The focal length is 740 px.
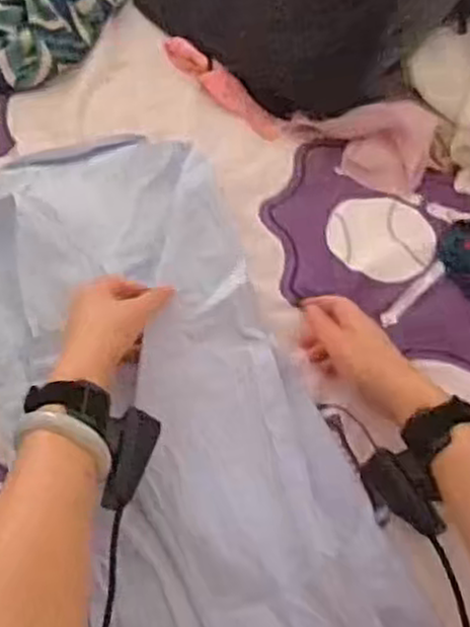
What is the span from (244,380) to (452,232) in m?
0.265

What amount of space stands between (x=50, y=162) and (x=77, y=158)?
0.091 feet

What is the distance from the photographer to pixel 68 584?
1.293ft

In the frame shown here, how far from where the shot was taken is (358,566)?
1.781ft

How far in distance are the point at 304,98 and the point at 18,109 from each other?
30.8 centimetres

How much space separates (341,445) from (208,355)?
0.130m

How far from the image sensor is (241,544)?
53.7 centimetres

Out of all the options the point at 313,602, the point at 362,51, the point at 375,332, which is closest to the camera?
the point at 313,602

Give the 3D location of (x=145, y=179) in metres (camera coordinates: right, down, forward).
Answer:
(-0.089, -0.131, 0.728)

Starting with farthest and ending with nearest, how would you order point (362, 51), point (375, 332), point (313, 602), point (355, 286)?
point (362, 51) → point (355, 286) → point (375, 332) → point (313, 602)

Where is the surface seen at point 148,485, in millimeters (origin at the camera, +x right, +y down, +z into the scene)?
(-66, 131, 558)

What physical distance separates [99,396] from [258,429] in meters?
0.145

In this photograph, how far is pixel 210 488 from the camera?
0.558 meters

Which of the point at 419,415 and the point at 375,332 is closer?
the point at 419,415

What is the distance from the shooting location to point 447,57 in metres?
0.798

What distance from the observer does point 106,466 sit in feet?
1.580

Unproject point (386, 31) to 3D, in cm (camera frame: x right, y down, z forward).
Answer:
(15.1, -28.4, 77.3)

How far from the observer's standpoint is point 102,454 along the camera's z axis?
48.1 centimetres

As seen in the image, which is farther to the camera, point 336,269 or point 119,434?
point 336,269

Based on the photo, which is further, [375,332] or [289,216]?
[289,216]

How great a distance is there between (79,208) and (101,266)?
6.6 centimetres

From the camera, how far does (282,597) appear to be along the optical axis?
0.520 meters

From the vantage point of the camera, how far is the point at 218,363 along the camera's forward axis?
61.5cm
